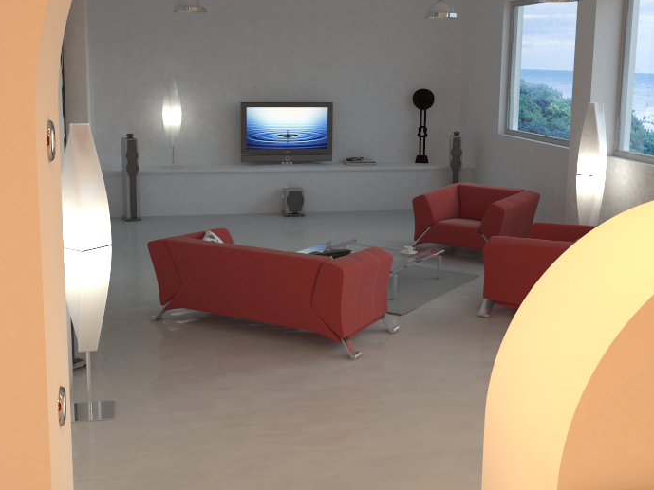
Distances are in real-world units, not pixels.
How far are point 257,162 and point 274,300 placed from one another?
20.9 feet

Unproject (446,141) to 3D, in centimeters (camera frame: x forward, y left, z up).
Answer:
(1307, -187, 162)

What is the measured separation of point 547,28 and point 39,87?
371 inches

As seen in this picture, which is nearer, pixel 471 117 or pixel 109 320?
pixel 109 320

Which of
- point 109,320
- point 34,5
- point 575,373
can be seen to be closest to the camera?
point 34,5

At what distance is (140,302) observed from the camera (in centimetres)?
759

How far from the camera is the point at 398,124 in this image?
1285 centimetres

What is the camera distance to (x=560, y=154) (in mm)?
9896

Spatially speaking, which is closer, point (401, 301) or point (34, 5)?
point (34, 5)

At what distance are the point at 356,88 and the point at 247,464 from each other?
8.78 m

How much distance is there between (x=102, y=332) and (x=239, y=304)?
1.15 metres

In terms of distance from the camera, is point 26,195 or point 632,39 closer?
point 26,195

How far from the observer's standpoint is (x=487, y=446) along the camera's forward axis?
2.78 meters

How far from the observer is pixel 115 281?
8.32m

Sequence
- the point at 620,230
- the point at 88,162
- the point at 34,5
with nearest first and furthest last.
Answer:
the point at 34,5
the point at 620,230
the point at 88,162

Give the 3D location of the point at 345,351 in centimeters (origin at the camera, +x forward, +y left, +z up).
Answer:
(641, -14, -80)

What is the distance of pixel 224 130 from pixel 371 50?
8.24ft

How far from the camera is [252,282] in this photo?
21.2ft

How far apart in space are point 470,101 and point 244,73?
3.41 meters

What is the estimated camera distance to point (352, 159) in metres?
12.5

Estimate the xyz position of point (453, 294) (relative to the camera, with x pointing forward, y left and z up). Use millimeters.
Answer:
(7992, -1193, -464)

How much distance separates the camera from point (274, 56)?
12.2 metres

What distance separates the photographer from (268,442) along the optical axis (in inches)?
192
